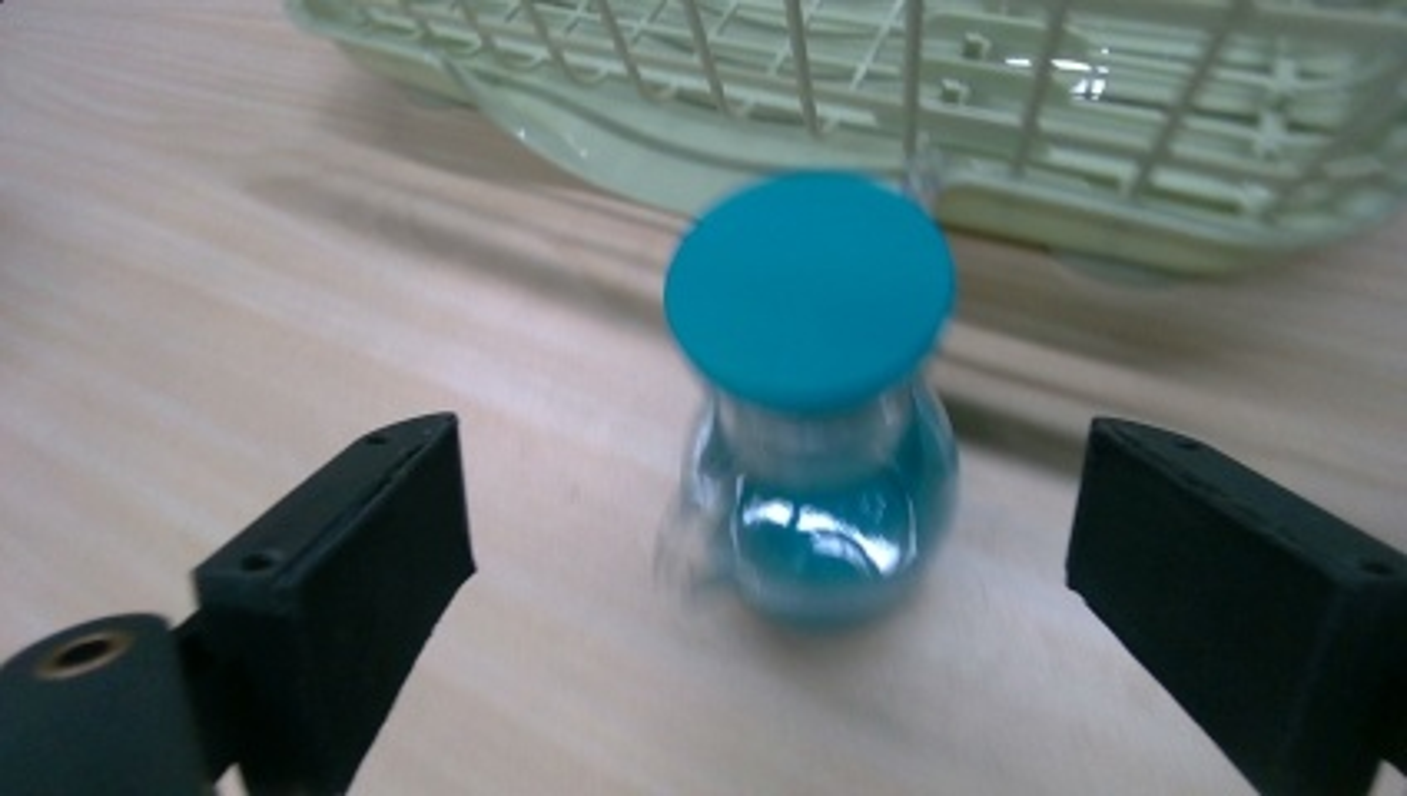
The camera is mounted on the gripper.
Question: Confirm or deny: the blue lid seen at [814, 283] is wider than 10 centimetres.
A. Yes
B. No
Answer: B.

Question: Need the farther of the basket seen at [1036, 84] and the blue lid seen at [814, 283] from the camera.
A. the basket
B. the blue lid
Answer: A.

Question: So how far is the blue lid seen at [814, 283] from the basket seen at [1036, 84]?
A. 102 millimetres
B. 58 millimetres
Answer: A.

